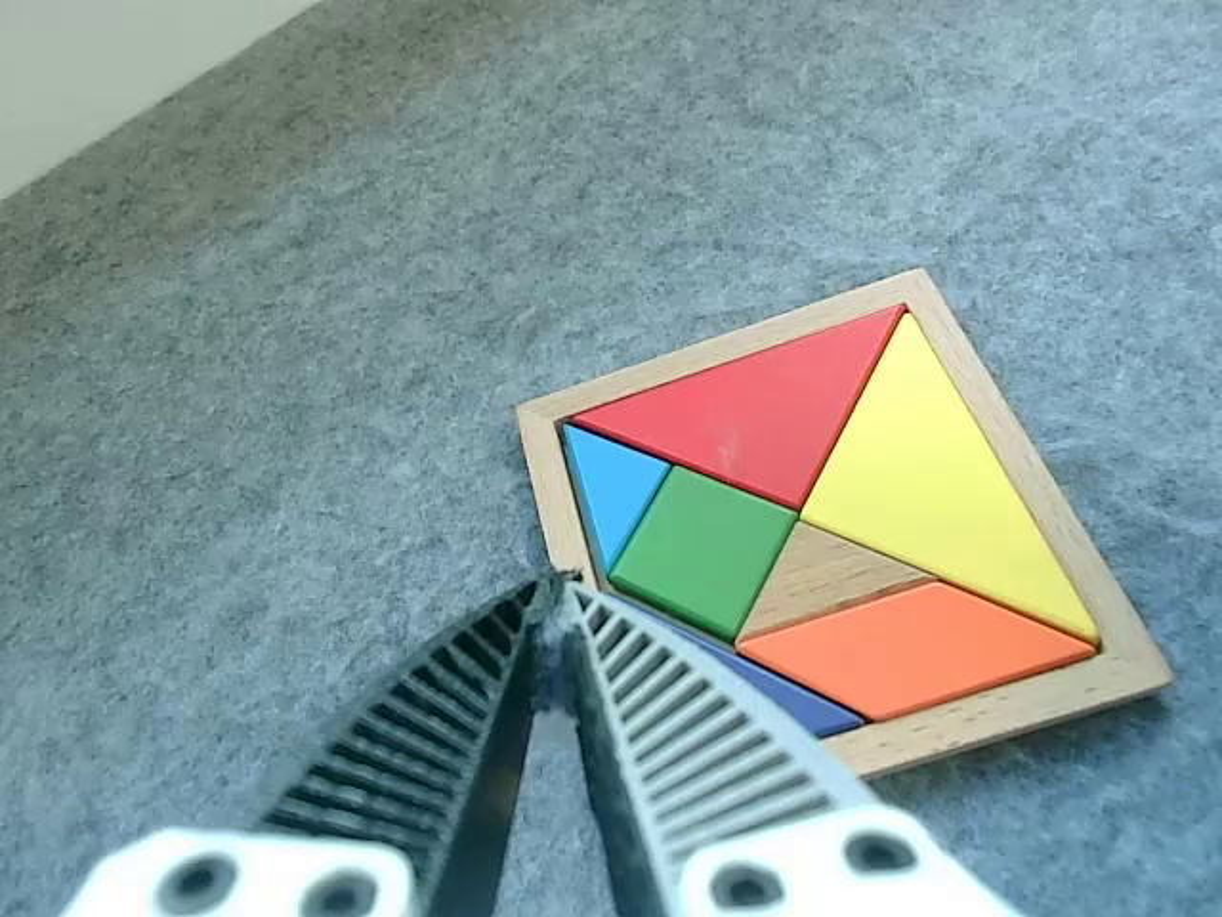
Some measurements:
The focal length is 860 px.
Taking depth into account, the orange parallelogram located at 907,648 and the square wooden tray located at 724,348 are 95 mm apart.
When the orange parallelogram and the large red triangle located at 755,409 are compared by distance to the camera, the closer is the orange parallelogram.
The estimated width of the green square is 34 mm.
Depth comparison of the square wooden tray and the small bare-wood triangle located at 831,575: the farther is the square wooden tray.
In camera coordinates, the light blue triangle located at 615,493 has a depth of 225 mm.
